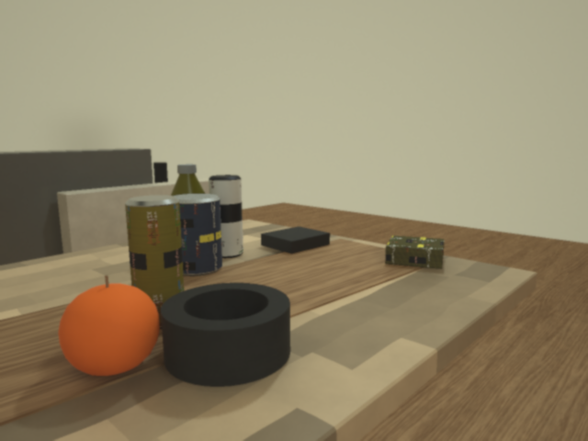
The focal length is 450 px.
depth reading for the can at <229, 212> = 28.3 in.
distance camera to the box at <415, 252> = 26.3 in.
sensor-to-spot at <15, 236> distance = 72.7 in.
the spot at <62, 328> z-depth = 13.8 in.
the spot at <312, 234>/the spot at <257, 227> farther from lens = The spot at <257, 227>.
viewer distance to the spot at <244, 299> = 17.3 in.
